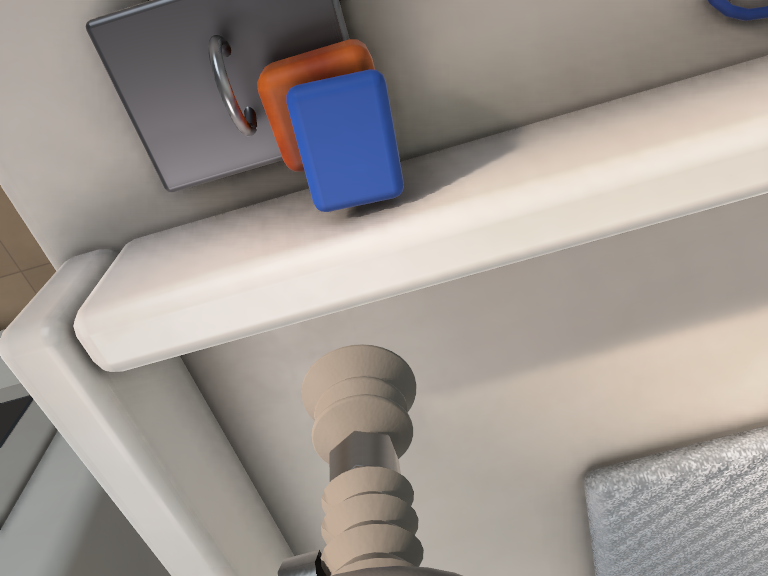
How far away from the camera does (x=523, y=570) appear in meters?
0.547

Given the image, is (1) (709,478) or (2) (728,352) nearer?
(2) (728,352)

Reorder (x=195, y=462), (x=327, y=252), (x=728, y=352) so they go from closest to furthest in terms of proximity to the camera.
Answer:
(x=327, y=252) → (x=195, y=462) → (x=728, y=352)

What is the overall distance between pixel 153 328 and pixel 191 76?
126 millimetres

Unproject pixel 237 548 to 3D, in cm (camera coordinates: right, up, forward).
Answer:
(-10.2, -18.2, 39.4)

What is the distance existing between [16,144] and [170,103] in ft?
0.322

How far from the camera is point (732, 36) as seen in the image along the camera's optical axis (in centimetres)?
31.6

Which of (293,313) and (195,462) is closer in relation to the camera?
(293,313)

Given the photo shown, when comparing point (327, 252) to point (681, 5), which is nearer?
point (327, 252)

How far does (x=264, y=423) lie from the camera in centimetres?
42.6

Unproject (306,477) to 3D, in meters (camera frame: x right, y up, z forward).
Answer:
(-0.063, -0.154, 0.458)

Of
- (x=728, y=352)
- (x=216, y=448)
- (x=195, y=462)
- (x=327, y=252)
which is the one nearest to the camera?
(x=327, y=252)

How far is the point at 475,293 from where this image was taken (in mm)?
385

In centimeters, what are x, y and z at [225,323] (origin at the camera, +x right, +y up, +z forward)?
(-7.7, -1.7, 27.4)

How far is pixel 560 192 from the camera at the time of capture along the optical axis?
257mm

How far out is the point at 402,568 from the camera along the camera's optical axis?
6.6cm

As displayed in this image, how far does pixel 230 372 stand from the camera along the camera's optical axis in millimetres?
400

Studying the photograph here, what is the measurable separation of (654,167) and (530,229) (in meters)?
0.061

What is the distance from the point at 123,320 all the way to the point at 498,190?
0.618ft

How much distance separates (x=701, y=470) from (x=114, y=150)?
1.595ft

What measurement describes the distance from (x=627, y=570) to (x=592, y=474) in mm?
120

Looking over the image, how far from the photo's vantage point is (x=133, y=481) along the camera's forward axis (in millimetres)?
321

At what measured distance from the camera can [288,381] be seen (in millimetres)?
408
